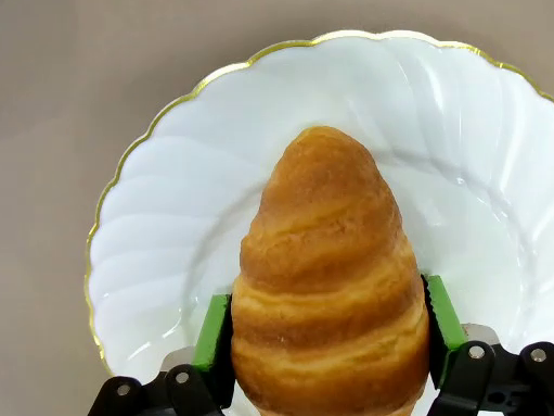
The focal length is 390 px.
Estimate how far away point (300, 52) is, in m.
0.11
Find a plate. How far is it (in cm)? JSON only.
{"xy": [498, 187], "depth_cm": 12.5}
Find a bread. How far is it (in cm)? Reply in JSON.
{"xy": [330, 313], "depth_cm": 10.2}
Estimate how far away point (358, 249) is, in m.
0.10
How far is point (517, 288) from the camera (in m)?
0.14
